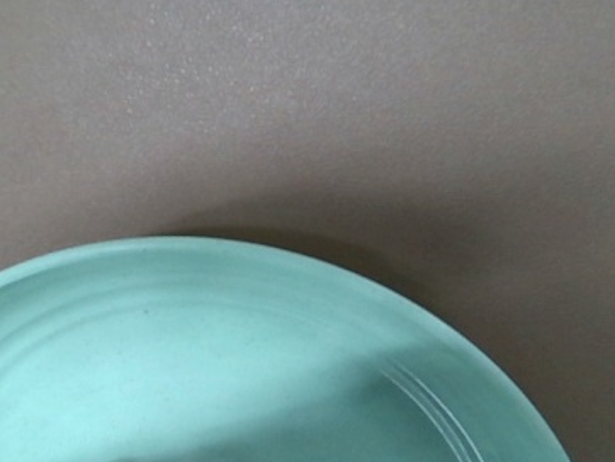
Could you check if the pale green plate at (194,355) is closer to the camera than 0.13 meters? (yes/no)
no
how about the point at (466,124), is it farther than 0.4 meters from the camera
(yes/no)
no
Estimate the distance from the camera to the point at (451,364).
That's 0.15 meters.
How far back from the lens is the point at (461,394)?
0.15 meters or so.
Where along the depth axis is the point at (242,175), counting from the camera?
Maybe 0.16 meters.
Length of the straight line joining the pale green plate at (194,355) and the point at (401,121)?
I get 0.08 meters.
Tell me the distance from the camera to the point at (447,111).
I'd say 0.16 meters.
